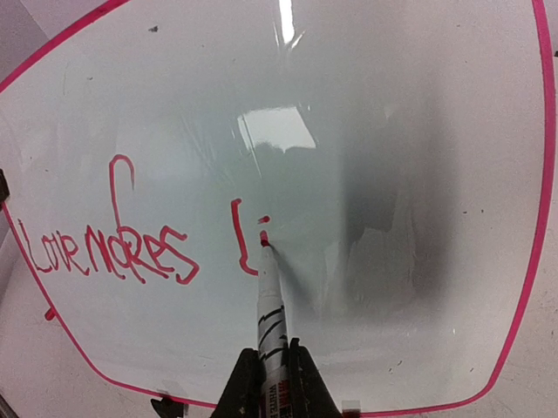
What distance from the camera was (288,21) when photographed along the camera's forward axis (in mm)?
94

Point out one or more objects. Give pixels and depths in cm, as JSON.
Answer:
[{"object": "white marker", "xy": [272, 305], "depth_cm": 10.4}, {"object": "board", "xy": [392, 131], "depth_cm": 10.3}]

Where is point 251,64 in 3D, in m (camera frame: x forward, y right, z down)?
(0.104, -0.008, -0.055)

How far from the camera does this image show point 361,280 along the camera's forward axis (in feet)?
0.43

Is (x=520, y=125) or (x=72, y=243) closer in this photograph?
(x=520, y=125)

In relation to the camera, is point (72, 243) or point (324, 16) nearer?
point (324, 16)

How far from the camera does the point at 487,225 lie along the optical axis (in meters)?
0.11

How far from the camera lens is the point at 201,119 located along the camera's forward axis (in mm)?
117

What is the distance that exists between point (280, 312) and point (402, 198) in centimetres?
6.5

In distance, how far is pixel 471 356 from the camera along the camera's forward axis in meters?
0.14

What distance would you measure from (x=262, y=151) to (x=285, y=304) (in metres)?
0.08

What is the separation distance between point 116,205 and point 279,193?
89mm

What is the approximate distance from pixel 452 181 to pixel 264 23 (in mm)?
95

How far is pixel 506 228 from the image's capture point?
10.5 cm

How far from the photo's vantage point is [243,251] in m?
0.14

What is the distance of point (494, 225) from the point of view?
106mm

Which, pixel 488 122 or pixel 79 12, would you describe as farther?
pixel 79 12

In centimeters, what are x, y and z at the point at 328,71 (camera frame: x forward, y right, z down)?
(9.9, 2.0, -5.0)
